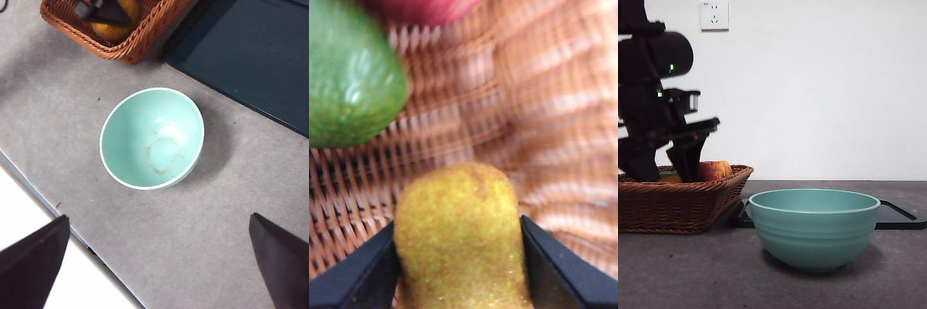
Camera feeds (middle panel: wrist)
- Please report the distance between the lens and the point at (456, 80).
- It's about 6.0 inches away.
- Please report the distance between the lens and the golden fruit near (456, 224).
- It's about 3.5 inches away.
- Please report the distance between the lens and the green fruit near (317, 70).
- It's about 3.7 inches away.
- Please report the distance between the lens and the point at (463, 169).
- It's about 4.0 inches away.
